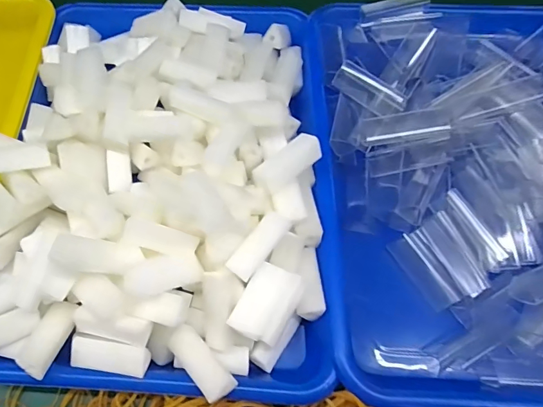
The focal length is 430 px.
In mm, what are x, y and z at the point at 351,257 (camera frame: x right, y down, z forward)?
(57, 40, 327)

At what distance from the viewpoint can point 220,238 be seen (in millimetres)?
266

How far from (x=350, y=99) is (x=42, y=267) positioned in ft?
0.839

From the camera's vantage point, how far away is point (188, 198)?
26.4 centimetres

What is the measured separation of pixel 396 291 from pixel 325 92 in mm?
165

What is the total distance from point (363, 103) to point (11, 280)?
283mm

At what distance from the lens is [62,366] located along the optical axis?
0.235m

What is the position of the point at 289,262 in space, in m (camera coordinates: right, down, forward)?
(0.010, 0.038, 0.286)

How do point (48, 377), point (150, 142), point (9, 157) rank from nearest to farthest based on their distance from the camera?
point (48, 377) < point (9, 157) < point (150, 142)

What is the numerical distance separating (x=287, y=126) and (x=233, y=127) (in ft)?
0.175

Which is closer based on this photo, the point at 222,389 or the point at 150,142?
the point at 222,389

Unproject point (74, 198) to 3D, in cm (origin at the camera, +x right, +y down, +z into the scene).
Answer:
(-12.8, -0.4, 26.0)

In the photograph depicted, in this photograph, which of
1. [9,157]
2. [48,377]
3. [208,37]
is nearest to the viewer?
[48,377]

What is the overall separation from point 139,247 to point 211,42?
0.192 metres

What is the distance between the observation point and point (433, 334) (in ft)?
1.007

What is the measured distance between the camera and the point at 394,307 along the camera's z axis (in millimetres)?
317

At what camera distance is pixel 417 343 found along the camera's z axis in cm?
30.7

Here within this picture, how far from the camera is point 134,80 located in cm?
29.7

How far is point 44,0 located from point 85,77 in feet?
0.471

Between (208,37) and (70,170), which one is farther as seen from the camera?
(208,37)

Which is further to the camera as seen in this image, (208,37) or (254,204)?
(208,37)

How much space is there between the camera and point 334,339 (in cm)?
27.0

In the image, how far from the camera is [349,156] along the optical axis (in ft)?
1.120
